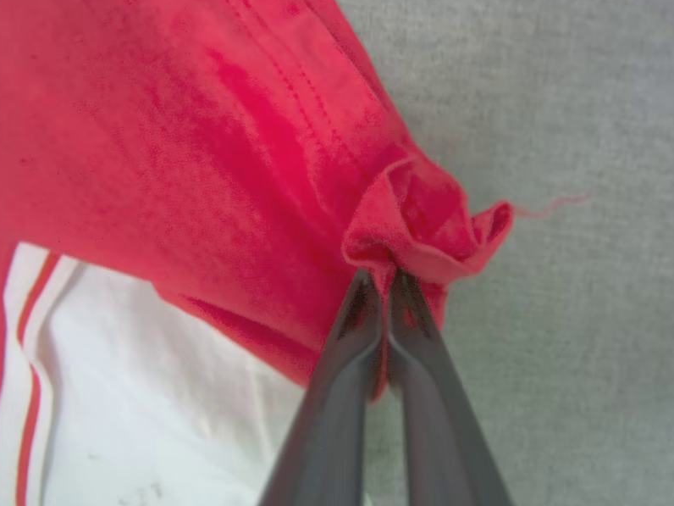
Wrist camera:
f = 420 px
The T-shirt at pixel x=94, y=121 lies at a distance from the surface at x=370, y=116 of about 7.9 cm.
The straight-line distance between the surface at x=522, y=308 and the surface at x=519, y=411 is 3.6 cm.
The T-shirt at pixel x=94, y=121 lies at roughly 12.3 cm from the camera.
Measured point to point, the surface at x=347, y=19 and the surface at x=613, y=102 are 8.1 cm apart.
The estimated distance from the surface at x=513, y=391 to the surface at x=221, y=25 is 14.1 cm.
